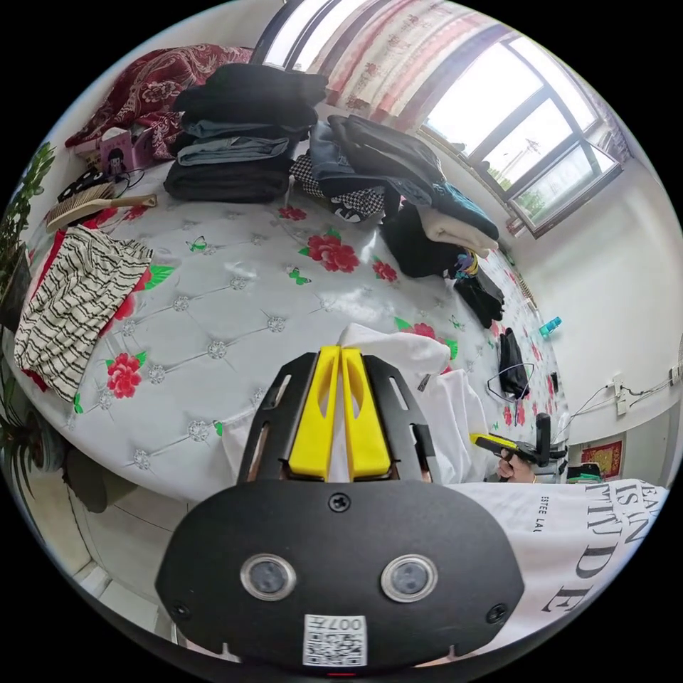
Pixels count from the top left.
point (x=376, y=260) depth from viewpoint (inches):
20.8
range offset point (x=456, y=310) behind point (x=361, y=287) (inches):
6.0
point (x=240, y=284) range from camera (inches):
13.4
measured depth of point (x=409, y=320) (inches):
19.4
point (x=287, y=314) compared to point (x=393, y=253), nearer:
point (x=287, y=314)
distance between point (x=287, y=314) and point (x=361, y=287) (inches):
7.8
